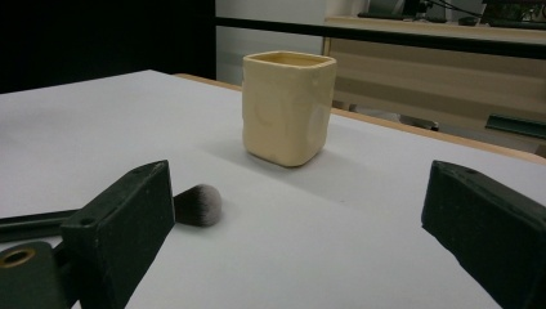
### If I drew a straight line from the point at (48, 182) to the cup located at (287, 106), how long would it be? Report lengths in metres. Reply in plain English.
The distance from the point at (48, 182) to the cup located at (287, 106) is 0.241 m.

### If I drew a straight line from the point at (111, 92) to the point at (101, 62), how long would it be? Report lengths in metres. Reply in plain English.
The distance from the point at (111, 92) to the point at (101, 62) is 1.057 m.

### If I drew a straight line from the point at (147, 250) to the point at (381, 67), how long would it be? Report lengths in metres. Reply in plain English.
The distance from the point at (147, 250) to the point at (381, 67) is 1.504 m.

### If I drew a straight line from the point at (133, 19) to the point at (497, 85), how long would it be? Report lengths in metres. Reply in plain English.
The distance from the point at (133, 19) to the point at (497, 85) is 1.729 m.

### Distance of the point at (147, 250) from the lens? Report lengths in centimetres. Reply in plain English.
The camera sees the point at (147, 250) at a depth of 7.7 cm.

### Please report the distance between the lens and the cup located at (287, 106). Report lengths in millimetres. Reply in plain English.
The distance between the lens and the cup located at (287, 106) is 270 mm.

